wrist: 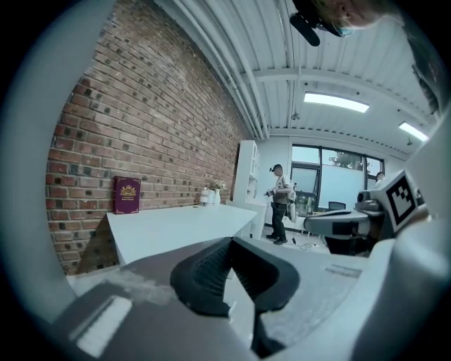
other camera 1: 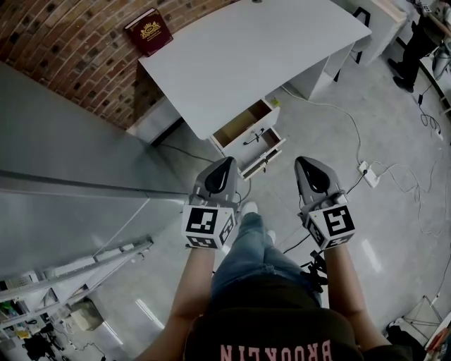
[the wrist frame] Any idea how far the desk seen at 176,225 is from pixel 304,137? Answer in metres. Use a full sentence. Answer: A straight line from the desk seen at 176,225 to pixel 304,137 would be 3.48 m long.
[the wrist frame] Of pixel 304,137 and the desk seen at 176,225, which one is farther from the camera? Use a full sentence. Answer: Between the desk seen at 176,225 and pixel 304,137, the object deeper in the scene is pixel 304,137.
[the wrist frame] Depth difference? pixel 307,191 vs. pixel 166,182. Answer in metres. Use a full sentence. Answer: From the viewpoint, pixel 307,191 is farther than pixel 166,182 by approximately 1.82 m.
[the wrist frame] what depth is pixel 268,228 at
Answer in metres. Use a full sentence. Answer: The estimated depth of pixel 268,228 from the camera is 2.64 m.
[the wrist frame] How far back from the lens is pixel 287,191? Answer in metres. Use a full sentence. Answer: Pixel 287,191 appears at a camera distance of 1.78 m.
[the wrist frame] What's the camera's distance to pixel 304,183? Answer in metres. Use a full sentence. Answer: The range from the camera to pixel 304,183 is 2.65 m.
